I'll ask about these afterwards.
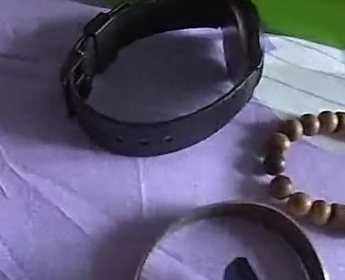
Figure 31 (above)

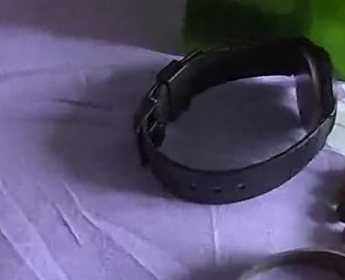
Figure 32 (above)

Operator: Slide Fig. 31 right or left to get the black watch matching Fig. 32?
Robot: Right
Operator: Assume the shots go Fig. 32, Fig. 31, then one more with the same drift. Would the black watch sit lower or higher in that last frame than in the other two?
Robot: Higher
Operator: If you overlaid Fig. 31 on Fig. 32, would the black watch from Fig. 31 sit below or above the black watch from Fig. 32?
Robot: Above
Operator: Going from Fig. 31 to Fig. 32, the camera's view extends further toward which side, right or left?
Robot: Left
